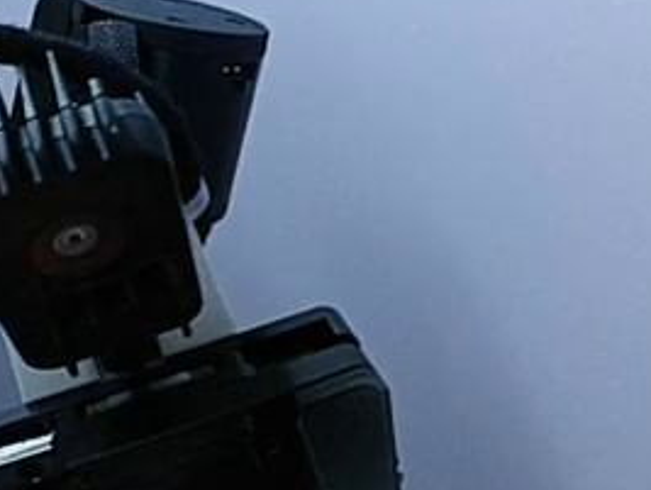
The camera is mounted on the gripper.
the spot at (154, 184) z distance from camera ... 122 millimetres
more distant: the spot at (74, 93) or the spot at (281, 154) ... The spot at (281, 154)
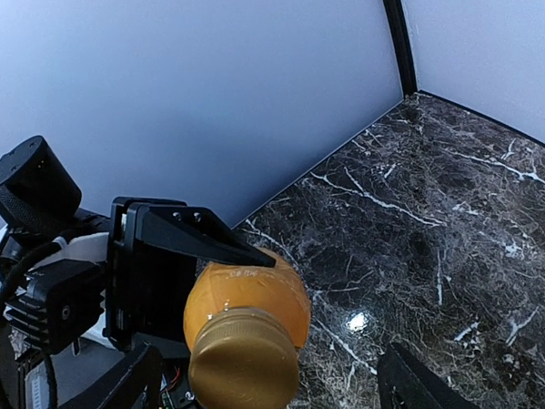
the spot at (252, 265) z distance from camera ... 156 millimetres
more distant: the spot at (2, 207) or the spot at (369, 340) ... The spot at (369, 340)
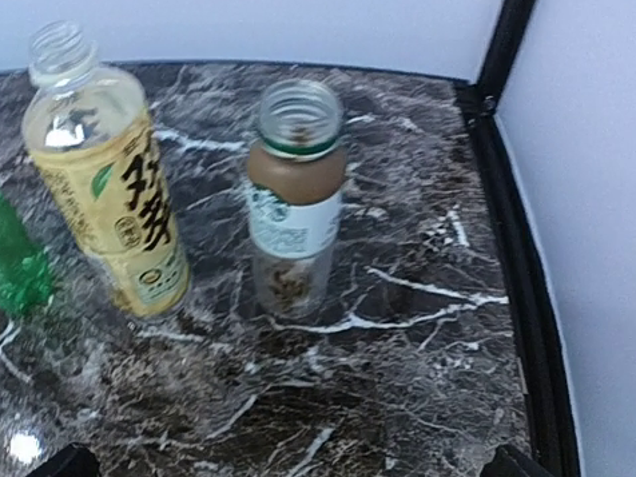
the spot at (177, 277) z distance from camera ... 290 millimetres
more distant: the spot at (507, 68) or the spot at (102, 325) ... The spot at (507, 68)
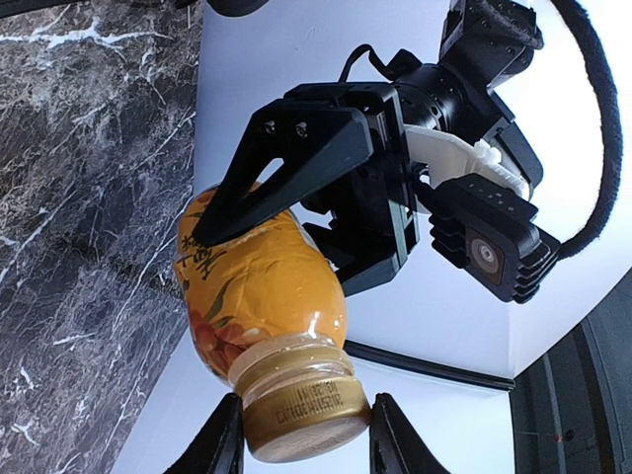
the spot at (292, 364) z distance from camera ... 90 millimetres
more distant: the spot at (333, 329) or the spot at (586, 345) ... The spot at (586, 345)
